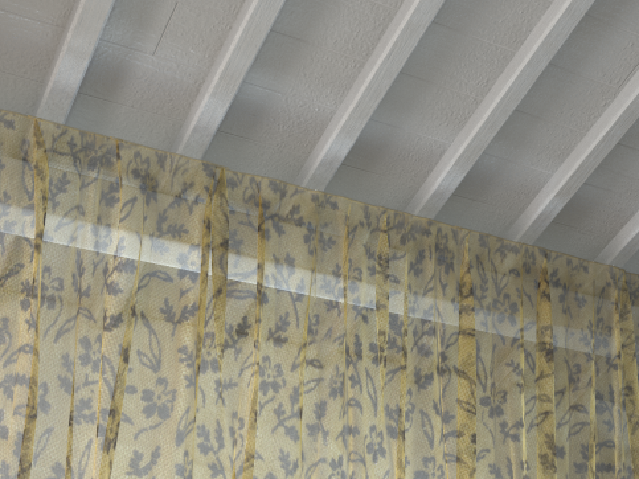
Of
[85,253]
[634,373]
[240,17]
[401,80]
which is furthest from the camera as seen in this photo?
[634,373]

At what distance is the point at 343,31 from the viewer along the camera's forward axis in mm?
3530

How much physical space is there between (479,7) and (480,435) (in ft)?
20.6

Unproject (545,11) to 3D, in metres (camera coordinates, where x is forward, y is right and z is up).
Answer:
(3.57, 0.69, 0.69)

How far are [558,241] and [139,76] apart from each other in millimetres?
1704

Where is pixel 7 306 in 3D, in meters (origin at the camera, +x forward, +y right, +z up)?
(9.41, -2.41, -0.53)

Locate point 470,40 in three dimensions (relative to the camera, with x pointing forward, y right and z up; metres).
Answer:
(3.61, 0.46, 0.61)

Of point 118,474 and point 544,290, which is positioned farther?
point 544,290

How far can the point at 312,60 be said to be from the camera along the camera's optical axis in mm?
3597

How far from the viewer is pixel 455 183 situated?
156 inches

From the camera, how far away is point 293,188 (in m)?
9.58

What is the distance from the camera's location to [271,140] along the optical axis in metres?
3.81

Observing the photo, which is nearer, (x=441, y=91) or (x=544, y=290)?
(x=441, y=91)

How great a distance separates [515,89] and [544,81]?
14 centimetres

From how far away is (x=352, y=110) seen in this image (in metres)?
3.68

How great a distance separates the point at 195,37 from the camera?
11.4ft

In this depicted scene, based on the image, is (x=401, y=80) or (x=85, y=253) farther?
(x=85, y=253)

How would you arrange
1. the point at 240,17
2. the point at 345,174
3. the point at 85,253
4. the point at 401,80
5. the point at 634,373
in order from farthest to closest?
the point at 634,373 > the point at 85,253 > the point at 345,174 > the point at 401,80 > the point at 240,17

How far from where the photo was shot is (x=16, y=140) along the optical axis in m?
9.54

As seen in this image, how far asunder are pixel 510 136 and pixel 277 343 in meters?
5.70

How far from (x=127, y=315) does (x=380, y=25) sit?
6.11 m

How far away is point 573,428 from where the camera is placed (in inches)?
374

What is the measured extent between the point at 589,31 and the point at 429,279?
229 inches
